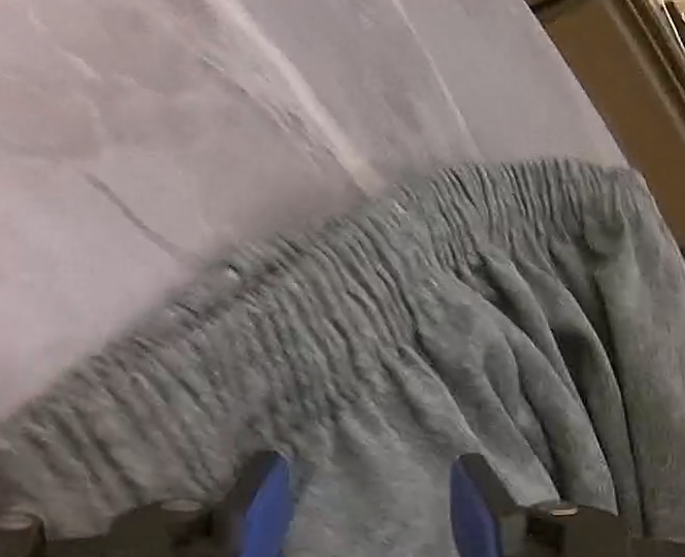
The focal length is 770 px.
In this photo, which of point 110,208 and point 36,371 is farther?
point 110,208

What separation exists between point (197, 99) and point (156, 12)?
32 millimetres

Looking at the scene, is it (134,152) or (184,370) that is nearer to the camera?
(184,370)

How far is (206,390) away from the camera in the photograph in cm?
15.9

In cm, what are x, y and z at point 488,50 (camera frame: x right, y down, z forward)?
(8.3, -13.2, 42.5)

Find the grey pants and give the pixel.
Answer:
[418,340]

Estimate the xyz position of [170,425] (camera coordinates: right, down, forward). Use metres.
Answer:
(-0.035, 0.029, 0.150)

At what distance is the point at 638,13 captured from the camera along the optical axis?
1.299m

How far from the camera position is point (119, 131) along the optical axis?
19.6 centimetres

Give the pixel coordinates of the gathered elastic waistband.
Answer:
(367, 255)

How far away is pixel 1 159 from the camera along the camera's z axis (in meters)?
0.165

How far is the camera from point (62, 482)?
0.440 ft

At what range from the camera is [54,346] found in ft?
0.510

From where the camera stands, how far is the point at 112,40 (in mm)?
206

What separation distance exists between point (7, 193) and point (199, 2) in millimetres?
110

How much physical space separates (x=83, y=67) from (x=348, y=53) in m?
0.134

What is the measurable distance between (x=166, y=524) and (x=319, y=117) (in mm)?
195

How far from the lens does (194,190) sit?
0.686ft
